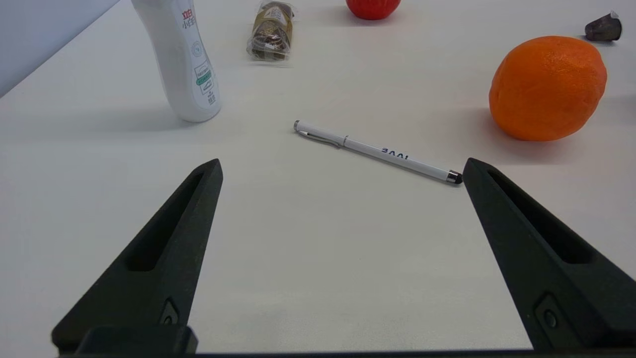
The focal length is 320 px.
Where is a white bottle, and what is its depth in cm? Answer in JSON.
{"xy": [169, 19], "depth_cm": 21.7}
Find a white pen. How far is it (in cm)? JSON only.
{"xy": [308, 131], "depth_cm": 26.3}
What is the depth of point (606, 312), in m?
0.061
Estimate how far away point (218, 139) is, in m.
0.265
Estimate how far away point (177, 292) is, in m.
0.078
